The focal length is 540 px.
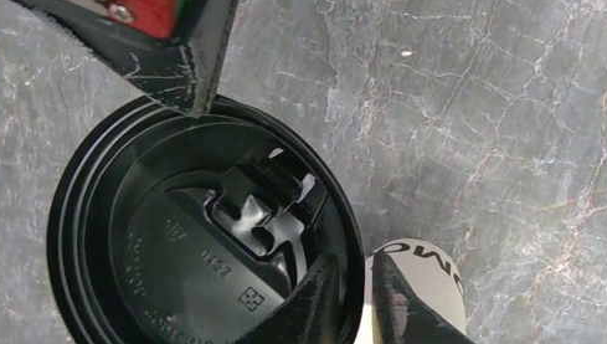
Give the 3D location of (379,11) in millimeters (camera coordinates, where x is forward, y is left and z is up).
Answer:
(291, -42, 86)

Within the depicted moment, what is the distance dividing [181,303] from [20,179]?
29.8cm

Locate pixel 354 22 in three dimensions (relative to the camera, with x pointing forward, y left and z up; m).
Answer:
(0.298, -0.029, 0.082)

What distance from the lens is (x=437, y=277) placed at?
0.883ft

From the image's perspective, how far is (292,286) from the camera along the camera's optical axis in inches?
6.24

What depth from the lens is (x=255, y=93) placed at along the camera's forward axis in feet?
1.079

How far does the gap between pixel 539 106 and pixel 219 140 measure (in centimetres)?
18.9

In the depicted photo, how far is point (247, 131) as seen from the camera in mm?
158

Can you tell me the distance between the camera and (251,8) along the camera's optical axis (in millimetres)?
316

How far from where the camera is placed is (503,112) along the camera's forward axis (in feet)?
0.921

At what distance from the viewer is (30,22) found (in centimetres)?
37.2

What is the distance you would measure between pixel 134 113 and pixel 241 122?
2.9cm

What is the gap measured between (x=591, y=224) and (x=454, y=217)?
0.075 meters

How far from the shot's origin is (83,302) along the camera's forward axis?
16.3cm

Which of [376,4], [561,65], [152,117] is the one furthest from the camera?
[376,4]

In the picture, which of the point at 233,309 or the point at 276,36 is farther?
the point at 276,36

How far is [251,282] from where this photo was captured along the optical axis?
160 mm

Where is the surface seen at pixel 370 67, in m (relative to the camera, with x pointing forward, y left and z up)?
(0.300, -0.038, 0.058)

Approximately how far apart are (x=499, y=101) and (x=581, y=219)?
8.0cm

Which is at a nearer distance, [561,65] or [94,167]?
[94,167]

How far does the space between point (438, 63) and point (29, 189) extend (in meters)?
0.306

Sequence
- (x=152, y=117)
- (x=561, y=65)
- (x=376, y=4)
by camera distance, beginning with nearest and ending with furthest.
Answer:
(x=152, y=117), (x=561, y=65), (x=376, y=4)

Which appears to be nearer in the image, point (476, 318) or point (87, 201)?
point (87, 201)
